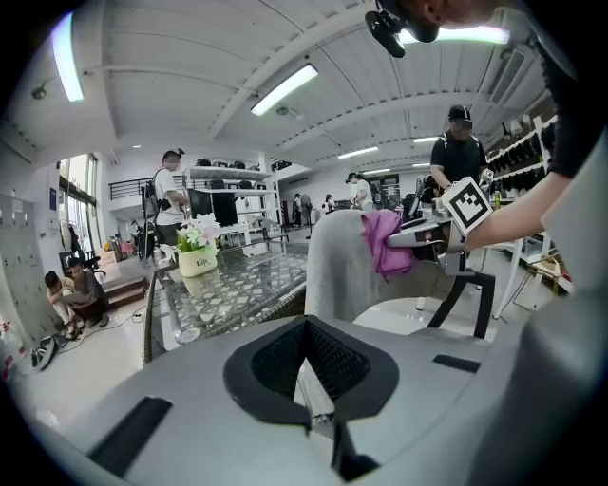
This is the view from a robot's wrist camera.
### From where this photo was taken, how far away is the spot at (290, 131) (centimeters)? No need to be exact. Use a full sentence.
Seen from the camera, the spot at (290, 131) lies at a depth of 293 cm.

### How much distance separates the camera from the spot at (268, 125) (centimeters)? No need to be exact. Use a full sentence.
Measured from the camera, the spot at (268, 125) is 258 cm away.

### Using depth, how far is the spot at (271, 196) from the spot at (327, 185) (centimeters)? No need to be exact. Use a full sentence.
The vector from the spot at (271, 196) to the spot at (327, 185) has a length of 254 cm.

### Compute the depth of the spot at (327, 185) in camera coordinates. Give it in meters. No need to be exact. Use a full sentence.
Relative to the camera, the spot at (327, 185) sits at a depth of 5.16 m.

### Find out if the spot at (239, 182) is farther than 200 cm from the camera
Yes.

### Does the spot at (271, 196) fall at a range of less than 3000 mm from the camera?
No.

